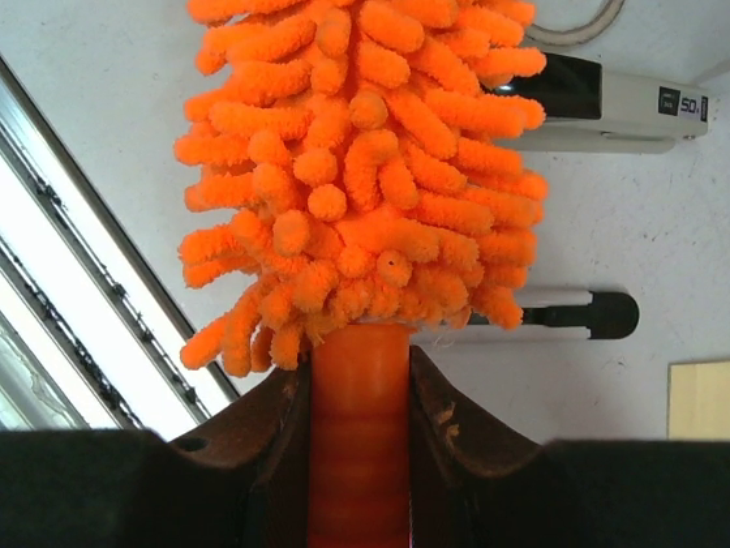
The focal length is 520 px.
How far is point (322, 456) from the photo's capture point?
119mm

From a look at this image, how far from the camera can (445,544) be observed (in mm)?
65

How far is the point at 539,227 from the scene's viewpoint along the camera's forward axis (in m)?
0.288

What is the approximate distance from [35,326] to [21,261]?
0.101 ft

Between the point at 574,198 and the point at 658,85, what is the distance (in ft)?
0.224

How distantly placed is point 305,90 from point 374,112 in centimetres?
2.0

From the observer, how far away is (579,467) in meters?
0.034

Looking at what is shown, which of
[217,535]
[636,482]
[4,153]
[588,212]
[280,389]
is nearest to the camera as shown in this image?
[636,482]

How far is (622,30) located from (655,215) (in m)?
0.107

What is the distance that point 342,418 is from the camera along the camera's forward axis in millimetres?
120

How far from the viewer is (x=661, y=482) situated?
32mm

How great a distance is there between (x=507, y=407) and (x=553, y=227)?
4.10 inches

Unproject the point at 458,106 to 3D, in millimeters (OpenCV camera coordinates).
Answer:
(22, -39, 121)

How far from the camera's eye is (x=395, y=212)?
0.394 ft

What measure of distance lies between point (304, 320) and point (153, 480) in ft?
0.279

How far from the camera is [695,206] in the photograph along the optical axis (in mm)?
308

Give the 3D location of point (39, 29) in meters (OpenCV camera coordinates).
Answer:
(-0.146, -0.110, 0.236)

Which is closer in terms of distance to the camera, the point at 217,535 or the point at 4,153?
the point at 217,535

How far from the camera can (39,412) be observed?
0.238m

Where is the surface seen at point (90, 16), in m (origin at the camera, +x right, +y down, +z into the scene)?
(-0.126, -0.118, 0.240)

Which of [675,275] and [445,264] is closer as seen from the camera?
[445,264]

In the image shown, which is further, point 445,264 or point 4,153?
point 4,153

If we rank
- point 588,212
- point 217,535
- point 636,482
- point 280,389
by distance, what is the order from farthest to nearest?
point 588,212
point 280,389
point 217,535
point 636,482
